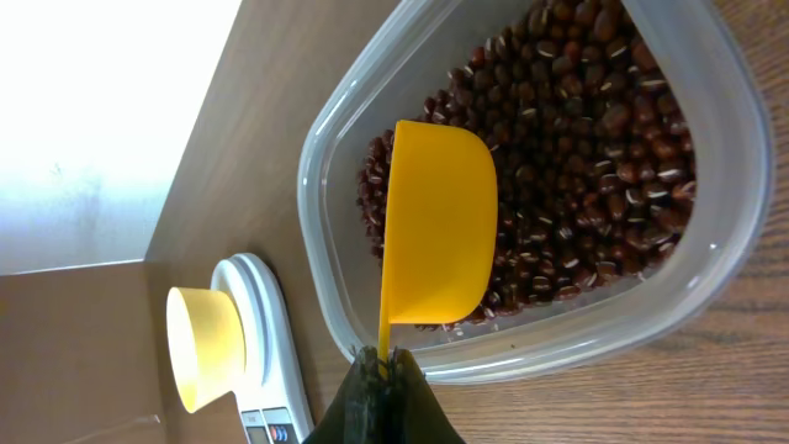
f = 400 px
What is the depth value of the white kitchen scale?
~37.5 cm
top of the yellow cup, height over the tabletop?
~8.6 cm
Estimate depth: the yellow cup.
~35.0 cm
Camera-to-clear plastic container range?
~14.6 cm
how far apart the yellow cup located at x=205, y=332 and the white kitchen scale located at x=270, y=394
~8.6 cm
